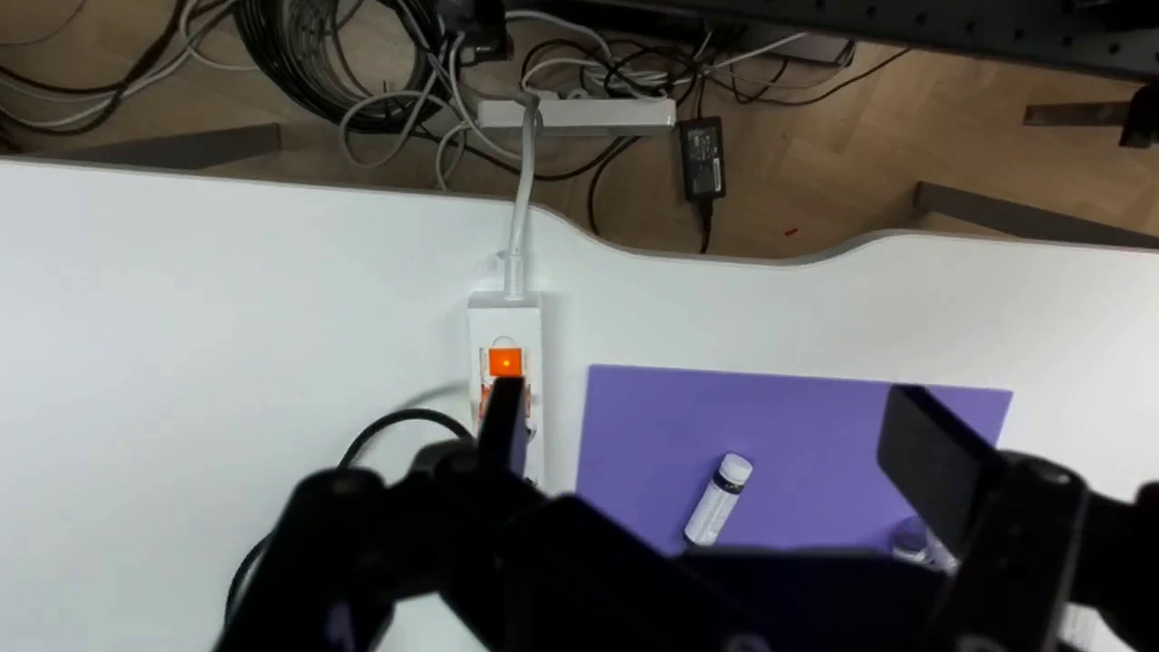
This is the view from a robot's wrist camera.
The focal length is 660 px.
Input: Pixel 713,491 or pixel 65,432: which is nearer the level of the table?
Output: pixel 65,432
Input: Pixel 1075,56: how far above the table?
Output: about 3.8 cm
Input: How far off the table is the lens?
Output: about 44.2 cm
